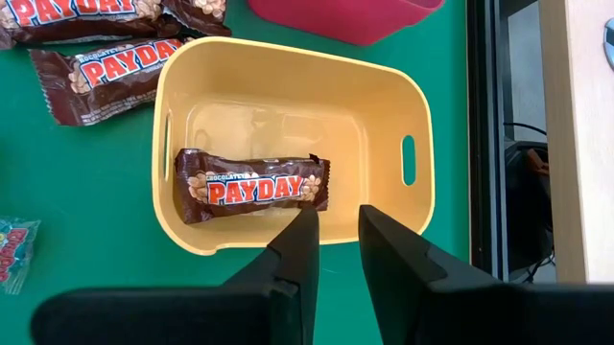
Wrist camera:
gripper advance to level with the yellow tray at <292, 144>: 12cm
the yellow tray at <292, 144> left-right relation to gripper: Left
